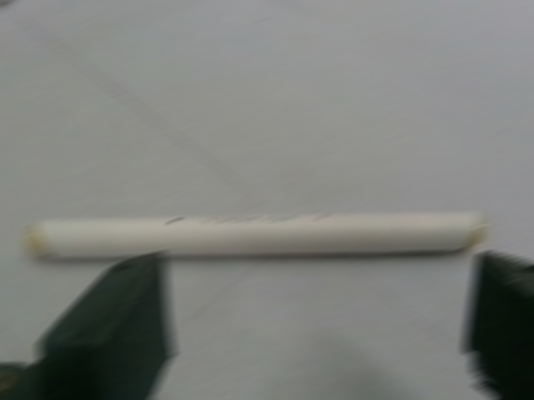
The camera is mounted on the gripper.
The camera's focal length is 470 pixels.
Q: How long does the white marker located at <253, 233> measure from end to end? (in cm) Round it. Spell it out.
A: fifteen centimetres
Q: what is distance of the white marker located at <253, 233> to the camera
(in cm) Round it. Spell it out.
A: fifteen centimetres
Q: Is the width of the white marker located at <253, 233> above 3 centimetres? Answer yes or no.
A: no
